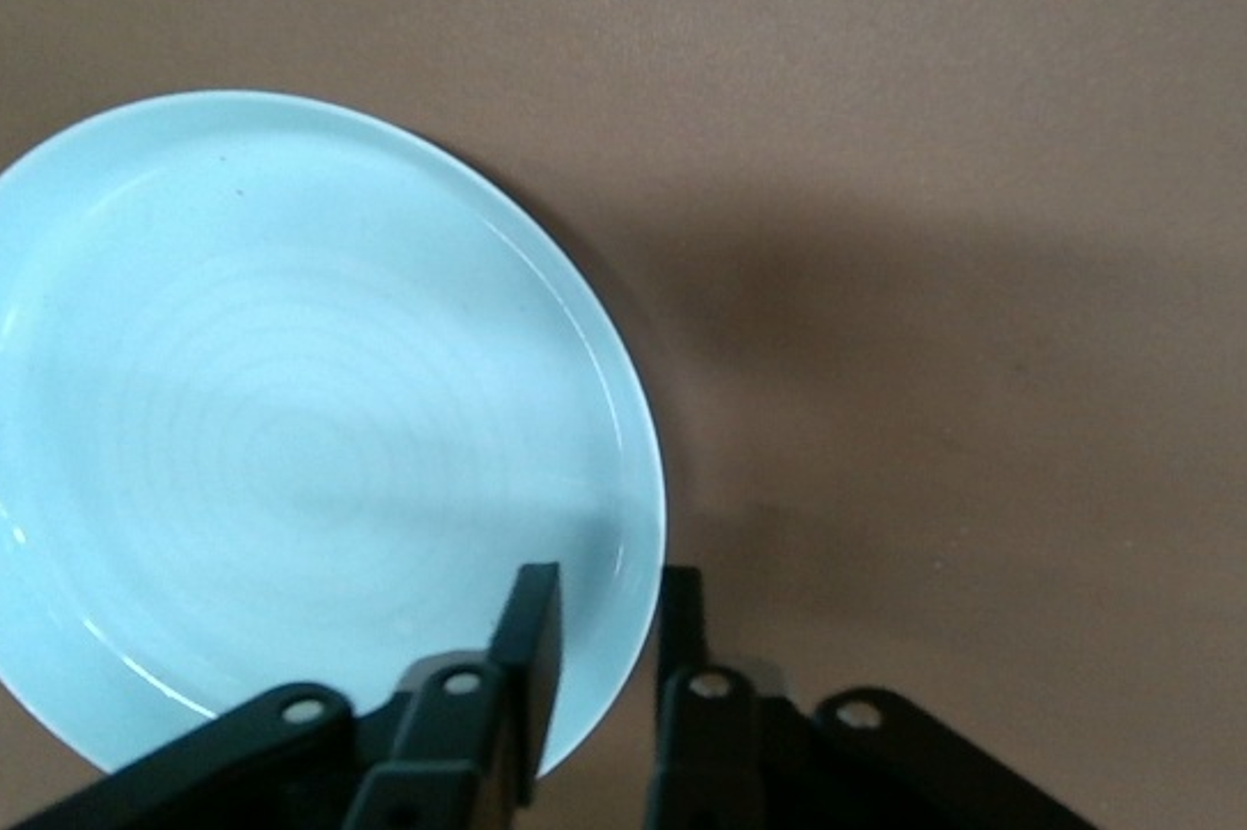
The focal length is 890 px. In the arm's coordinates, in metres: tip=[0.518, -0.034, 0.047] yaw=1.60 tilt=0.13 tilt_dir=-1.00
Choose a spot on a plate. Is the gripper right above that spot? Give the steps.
Plate: pixel (278, 388)
Spot straight below the gripper: (638, 545)
Error right in the image: about -0.085 m
Error up in the image: about 0.032 m
Image right, in the arm's axes = (cos(yaw), sin(yaw)) = (cos(1.60), sin(1.60)) = (-0.029, 1.000)
Image up, in the arm's axes = (-sin(yaw), cos(yaw)) = (-1.000, -0.029)
Move = error right * image right + error up * image up = -0.085 * (-0.029, 1.000) + 0.032 * (-1.000, -0.029) = (-0.030, -0.086) m
Target = tip + move = (0.518, -0.034) + (-0.030, -0.086) = (0.488, -0.120) m
Length of the move = sqrt((-0.030)^2 + (-0.086)^2) = 0.091 m
Lined up (within 0.02 m)? 0.091 >= 0.02, so no
